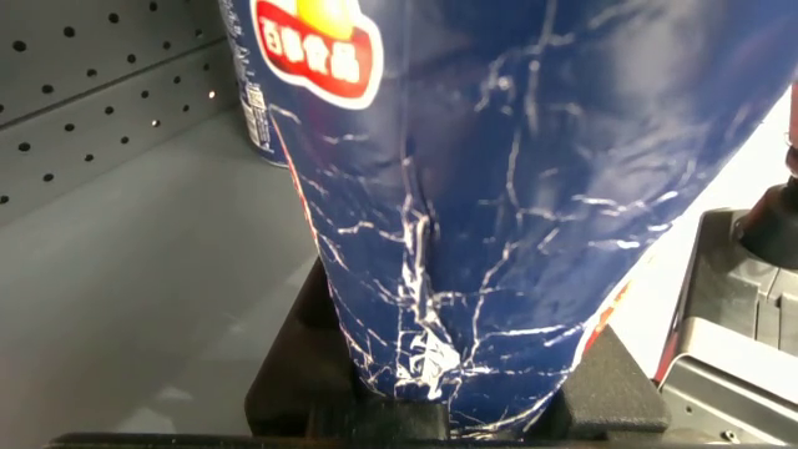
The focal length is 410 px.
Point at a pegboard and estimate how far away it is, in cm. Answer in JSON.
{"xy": [62, 147], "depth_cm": 25.4}
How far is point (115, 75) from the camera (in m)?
0.259
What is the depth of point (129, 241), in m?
0.249
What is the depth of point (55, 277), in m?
0.227
